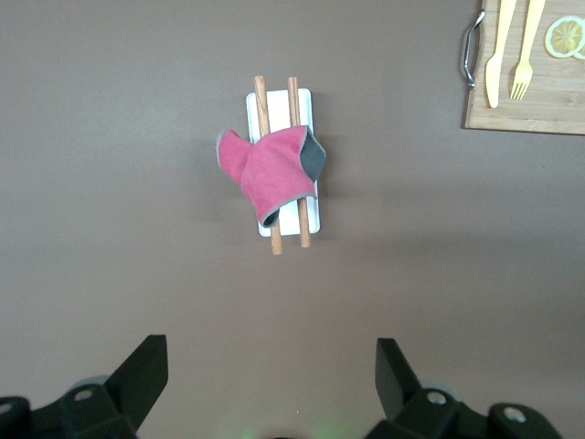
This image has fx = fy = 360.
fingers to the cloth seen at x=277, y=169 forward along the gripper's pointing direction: 302 mm
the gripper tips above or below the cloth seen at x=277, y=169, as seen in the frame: below
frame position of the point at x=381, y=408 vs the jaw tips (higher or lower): lower
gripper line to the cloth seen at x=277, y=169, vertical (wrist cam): up 105 mm
